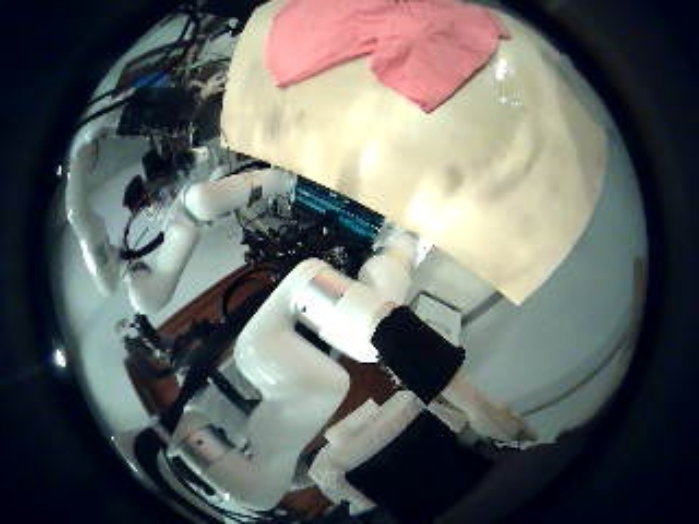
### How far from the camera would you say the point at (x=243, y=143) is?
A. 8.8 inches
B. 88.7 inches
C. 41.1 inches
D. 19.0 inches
D.

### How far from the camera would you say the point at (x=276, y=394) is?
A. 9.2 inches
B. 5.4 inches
B.

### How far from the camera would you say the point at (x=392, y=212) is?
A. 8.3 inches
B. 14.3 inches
B.

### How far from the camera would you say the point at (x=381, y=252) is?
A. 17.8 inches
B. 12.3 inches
B.

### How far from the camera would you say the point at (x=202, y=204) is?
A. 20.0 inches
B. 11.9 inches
B.

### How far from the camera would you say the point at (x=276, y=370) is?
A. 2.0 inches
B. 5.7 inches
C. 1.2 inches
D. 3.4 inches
B.

